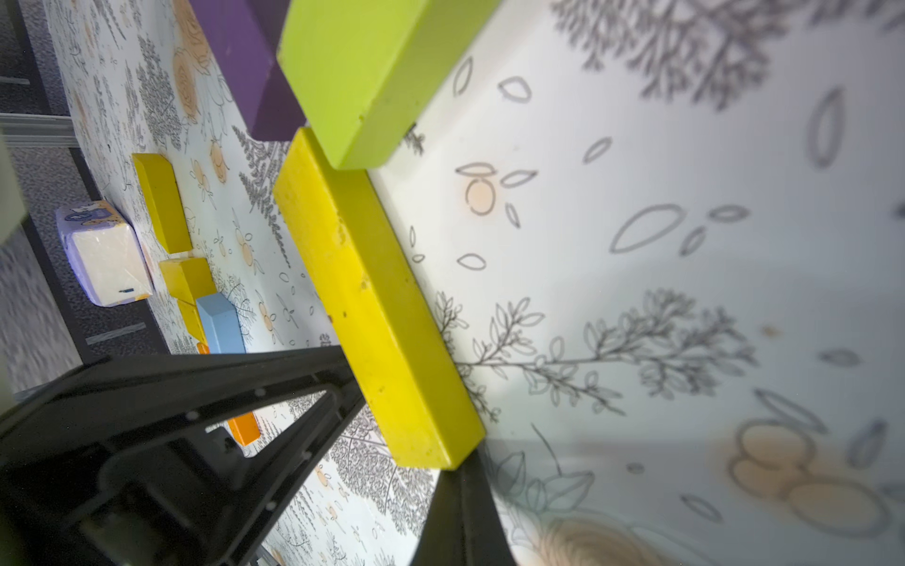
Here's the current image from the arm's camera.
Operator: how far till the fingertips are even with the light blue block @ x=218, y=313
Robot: Something like 11.5 cm.
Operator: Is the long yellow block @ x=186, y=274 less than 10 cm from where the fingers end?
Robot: No.
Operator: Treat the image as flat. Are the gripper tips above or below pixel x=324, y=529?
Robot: The gripper tips appear above pixel x=324, y=529 in the image.
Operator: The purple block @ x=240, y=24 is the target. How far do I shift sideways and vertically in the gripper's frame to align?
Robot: The alignment correction needed for the purple block @ x=240, y=24 in the gripper's own frame is 5.8 cm to the left and 10.8 cm up.
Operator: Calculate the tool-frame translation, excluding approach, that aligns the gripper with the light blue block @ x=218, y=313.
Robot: It's 15.8 cm to the left and 2.0 cm down.
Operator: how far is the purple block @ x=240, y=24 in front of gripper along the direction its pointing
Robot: About 4.1 cm.
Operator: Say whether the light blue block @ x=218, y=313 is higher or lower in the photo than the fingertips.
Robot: The light blue block @ x=218, y=313 is higher in the photo.
